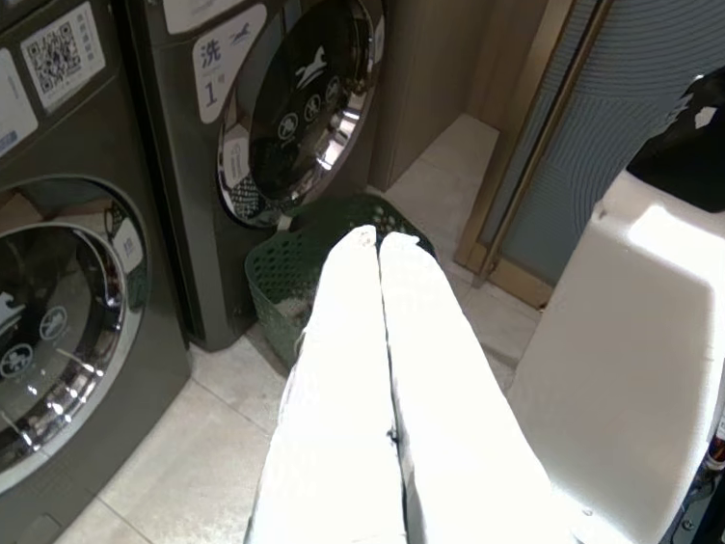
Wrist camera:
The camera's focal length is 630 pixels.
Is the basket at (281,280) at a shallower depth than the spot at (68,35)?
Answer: no
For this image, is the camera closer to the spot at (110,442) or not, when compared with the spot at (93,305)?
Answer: no
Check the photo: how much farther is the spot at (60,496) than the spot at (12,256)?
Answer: Looks like 0.367 m.
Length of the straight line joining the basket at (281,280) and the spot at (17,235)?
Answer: Just about 0.763 m.
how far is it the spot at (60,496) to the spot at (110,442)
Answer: That's roughly 0.135 m.
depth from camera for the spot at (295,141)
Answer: 1.263 m from the camera.
